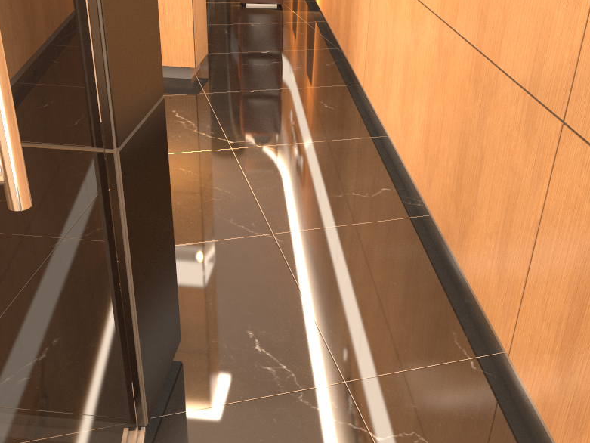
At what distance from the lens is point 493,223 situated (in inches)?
91.6

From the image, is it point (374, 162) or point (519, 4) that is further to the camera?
point (374, 162)

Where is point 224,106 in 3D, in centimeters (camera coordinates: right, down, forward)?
(-47, -77, 452)

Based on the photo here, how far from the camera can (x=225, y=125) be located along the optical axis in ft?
13.9

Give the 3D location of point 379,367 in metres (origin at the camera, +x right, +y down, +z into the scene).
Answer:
(0.29, 0.51, 2.31)

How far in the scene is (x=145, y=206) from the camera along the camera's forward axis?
1.81m

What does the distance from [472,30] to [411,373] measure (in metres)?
1.28

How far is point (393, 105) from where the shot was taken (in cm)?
375

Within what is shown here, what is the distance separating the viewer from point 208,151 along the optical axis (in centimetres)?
387

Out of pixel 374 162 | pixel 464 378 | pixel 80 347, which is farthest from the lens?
pixel 374 162

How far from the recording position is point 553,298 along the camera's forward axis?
1.89 m

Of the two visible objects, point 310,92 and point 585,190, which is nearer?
point 585,190

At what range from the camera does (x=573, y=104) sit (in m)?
1.76

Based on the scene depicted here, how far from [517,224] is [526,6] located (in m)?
0.68

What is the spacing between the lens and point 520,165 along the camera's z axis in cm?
210

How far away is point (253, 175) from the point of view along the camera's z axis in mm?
3619

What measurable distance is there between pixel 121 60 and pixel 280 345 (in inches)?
48.6

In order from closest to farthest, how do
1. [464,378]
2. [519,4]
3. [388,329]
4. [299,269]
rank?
[519,4]
[464,378]
[388,329]
[299,269]

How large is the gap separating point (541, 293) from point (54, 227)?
1.43 metres

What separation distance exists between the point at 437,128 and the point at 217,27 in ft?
13.1

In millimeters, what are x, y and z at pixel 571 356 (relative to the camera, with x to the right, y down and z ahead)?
(748, 365, 1796)

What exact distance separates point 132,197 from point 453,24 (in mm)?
1641

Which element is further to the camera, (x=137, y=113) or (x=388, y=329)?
(x=388, y=329)
